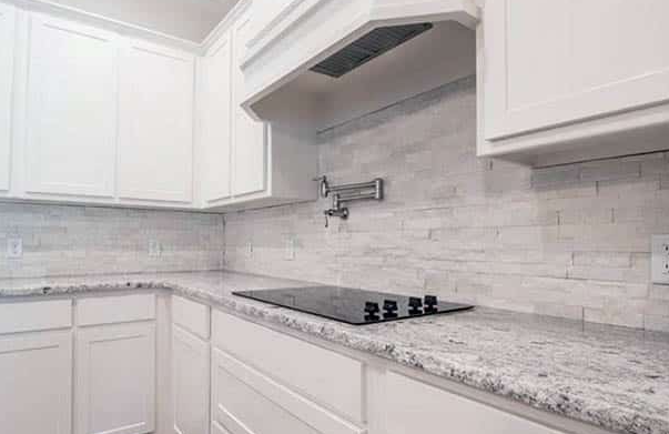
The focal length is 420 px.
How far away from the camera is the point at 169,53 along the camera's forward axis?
8.77ft

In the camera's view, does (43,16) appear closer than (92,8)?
Yes

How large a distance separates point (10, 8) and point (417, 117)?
221 cm

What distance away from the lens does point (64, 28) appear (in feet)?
7.54

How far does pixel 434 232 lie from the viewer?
166 centimetres

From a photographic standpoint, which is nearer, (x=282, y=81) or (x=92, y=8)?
(x=282, y=81)

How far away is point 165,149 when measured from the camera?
2.66 m

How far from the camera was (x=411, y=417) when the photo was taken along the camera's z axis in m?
0.91

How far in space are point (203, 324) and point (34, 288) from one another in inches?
35.0

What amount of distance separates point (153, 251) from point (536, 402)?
2.70 meters

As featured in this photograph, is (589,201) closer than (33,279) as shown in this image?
Yes

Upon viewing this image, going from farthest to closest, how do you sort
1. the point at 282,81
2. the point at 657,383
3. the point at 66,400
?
the point at 66,400 → the point at 282,81 → the point at 657,383

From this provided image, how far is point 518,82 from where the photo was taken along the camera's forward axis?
107 cm

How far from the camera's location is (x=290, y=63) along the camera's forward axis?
155 cm

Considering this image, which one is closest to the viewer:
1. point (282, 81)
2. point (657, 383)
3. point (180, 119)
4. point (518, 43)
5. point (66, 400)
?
point (657, 383)

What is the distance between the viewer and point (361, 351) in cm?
103

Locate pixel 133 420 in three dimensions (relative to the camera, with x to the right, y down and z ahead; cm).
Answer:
(-113, 114, 218)

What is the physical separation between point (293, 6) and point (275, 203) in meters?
1.22

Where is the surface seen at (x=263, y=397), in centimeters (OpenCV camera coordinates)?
(-25, 63, 140)

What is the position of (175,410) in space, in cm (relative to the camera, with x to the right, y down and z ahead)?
(-89, 109, 222)

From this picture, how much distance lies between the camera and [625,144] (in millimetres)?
1087

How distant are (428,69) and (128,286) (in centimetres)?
184

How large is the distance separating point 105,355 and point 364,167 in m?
1.69
